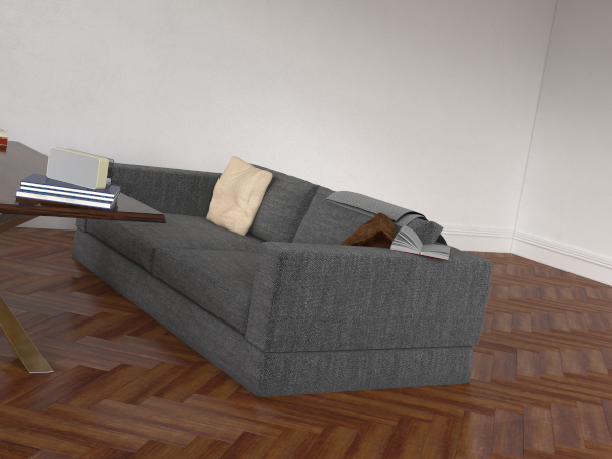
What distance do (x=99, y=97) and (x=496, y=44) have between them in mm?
4006

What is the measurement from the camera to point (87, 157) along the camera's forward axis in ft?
11.6

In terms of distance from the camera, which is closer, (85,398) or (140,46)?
(85,398)

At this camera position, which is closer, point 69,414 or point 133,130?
point 69,414

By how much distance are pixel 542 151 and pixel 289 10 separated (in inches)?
126

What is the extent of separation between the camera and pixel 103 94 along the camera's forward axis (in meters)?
6.87

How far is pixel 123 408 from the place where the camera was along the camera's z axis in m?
3.53

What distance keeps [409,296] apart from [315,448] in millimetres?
1041

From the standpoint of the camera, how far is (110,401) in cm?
358

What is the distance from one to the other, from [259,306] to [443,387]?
3.60 feet

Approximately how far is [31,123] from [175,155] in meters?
1.14

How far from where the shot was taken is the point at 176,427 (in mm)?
3423

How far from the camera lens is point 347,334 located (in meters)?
4.05

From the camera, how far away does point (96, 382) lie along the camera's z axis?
3771mm

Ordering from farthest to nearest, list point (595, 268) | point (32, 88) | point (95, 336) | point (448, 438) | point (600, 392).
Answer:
1. point (595, 268)
2. point (32, 88)
3. point (600, 392)
4. point (95, 336)
5. point (448, 438)

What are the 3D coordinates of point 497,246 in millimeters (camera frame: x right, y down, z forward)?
(2009, 176, 9315)

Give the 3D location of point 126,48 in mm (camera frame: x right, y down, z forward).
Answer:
(-1351, -1376, 6887)

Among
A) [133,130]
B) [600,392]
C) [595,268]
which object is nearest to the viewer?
[600,392]

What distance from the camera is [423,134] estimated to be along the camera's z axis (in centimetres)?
852

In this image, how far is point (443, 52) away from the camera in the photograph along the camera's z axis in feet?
27.7

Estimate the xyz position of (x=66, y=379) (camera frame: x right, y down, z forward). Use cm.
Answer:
(-97, 61, 376)

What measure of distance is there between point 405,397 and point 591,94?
18.0 ft

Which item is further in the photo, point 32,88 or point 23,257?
point 32,88
